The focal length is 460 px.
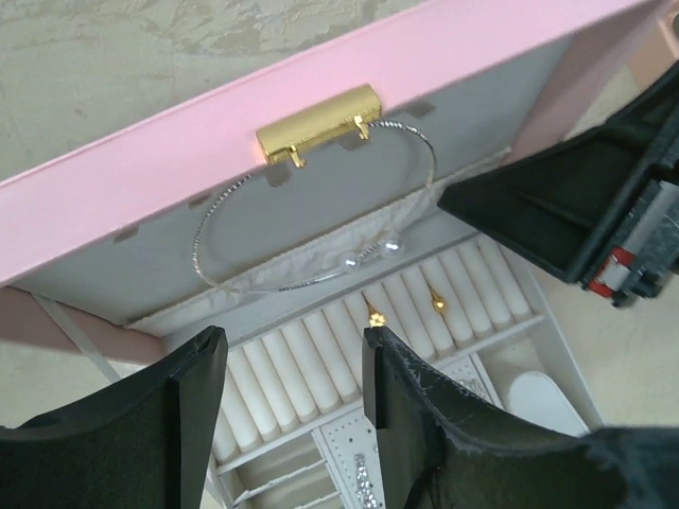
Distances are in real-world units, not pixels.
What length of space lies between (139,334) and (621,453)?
0.263m

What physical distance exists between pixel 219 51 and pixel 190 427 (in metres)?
0.349

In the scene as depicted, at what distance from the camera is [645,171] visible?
0.554 ft

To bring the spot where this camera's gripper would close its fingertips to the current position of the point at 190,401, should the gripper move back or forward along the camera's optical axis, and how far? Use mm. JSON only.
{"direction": "back", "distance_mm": 46}

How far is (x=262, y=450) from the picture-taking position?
0.878ft

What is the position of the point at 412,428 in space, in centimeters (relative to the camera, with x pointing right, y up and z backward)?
(1.3, -3.2, -8.5)

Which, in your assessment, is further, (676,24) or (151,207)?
(676,24)

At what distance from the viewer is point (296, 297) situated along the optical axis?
28.6 cm

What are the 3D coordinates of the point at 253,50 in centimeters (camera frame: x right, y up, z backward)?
(-7.2, 17.0, -37.7)

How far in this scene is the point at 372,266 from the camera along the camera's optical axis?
291mm

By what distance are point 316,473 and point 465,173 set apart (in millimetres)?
195

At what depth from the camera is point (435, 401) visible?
3.41 inches

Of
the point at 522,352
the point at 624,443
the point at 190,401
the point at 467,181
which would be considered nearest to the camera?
the point at 624,443

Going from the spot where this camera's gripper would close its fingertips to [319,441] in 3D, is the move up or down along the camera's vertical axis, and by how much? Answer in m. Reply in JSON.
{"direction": "down", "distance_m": 0.085}

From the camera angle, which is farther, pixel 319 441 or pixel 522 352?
pixel 522 352

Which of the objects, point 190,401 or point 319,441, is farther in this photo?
point 319,441

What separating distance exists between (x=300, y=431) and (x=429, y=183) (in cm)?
16.3

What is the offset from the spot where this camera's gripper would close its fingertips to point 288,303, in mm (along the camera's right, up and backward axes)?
(-20, -5, -137)

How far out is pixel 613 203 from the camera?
17.5cm

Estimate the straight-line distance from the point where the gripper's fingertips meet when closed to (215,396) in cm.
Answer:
3.3

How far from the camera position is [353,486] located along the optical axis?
266 millimetres

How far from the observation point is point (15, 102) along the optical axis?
14.09 inches

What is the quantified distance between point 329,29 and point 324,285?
0.755ft

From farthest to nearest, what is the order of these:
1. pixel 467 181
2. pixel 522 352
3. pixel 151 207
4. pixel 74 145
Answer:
1. pixel 74 145
2. pixel 522 352
3. pixel 467 181
4. pixel 151 207

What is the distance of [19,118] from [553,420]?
449mm

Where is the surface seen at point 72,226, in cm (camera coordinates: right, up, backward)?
(-8.2, 0.9, -13.6)

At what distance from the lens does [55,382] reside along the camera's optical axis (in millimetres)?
333
